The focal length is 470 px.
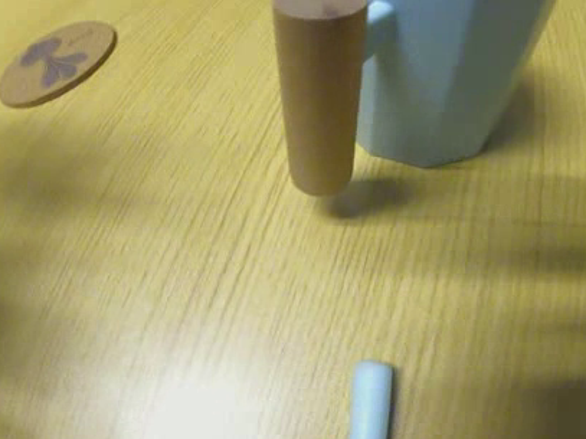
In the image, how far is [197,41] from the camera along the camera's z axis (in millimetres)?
239

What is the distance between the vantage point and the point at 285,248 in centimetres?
17.1

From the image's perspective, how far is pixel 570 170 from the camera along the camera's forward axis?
0.583ft

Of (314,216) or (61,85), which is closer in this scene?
(314,216)

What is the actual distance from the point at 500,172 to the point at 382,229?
0.06 m

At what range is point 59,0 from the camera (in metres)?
0.30

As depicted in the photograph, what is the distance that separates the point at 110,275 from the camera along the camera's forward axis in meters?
0.17

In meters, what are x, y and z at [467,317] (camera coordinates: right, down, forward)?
(0.061, 0.039, 0.151)

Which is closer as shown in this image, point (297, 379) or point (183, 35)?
point (297, 379)

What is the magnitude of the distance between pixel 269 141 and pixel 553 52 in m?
0.17

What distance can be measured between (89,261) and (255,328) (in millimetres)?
78

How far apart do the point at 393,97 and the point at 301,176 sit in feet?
0.15

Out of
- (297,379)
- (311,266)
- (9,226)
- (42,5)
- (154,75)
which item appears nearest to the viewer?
(297,379)

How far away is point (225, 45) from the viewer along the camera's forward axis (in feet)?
0.77

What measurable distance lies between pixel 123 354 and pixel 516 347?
0.471 feet

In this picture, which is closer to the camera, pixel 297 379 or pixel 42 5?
pixel 297 379

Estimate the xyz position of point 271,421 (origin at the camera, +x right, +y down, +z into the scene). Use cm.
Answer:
(-0.9, 7.5, 13.9)

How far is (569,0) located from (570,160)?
7.07 inches

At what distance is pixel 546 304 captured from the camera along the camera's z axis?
5.88 inches

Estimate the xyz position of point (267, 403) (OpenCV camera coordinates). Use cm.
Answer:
(-1.0, 6.9, 14.3)

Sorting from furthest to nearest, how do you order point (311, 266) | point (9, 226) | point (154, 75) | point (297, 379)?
point (154, 75)
point (9, 226)
point (311, 266)
point (297, 379)

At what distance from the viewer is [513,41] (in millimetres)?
123

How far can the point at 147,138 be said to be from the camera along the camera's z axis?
205mm
